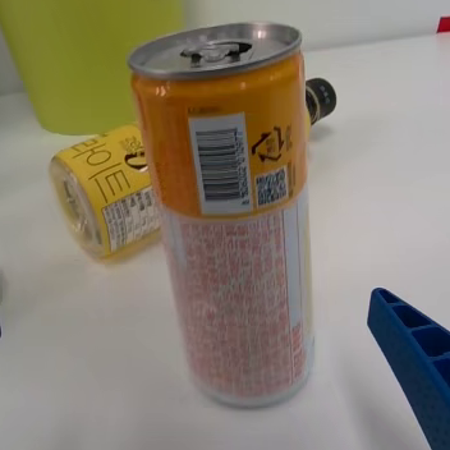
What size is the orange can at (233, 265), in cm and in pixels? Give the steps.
Actual size ≈ 13.7 cm
Endpoints: (213, 27), (246, 404)
Size in the image = √((246 − 213)² + (404 − 27)²) = 378 px
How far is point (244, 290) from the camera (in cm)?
16.0
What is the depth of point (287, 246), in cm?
15.7
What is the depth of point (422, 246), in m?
0.260
